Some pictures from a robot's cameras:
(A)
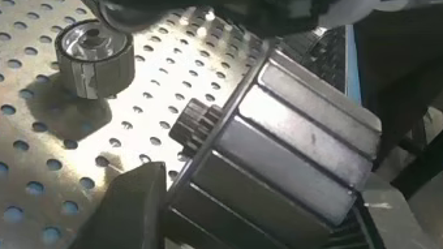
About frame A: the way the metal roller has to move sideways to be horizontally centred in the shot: right.
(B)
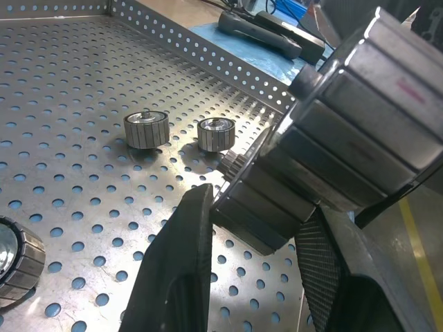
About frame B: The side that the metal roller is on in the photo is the left.
